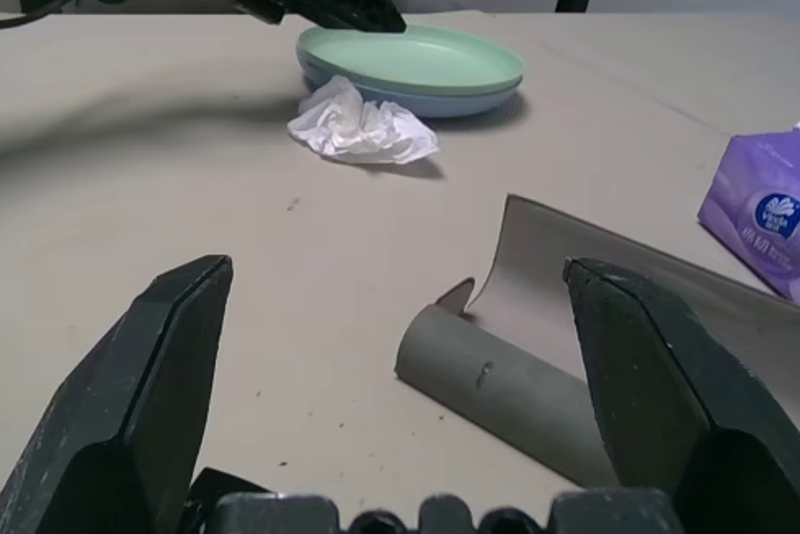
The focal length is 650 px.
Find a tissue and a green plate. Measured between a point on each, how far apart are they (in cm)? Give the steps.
Tissue: pixel (351, 129), depth: about 41.3 cm
Green plate: pixel (422, 61), depth: about 57.0 cm
Gap across the image: about 10.7 cm
Depth gap = 57.0 - 41.3 = 15.7 cm
Straight-line distance = sqrt(gap across the image^2 + depth gap^2) = sqrt(10.7^2 + 15.7^2) = 19.0 cm
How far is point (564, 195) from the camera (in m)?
0.40
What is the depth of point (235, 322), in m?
0.27
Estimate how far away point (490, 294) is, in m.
0.30
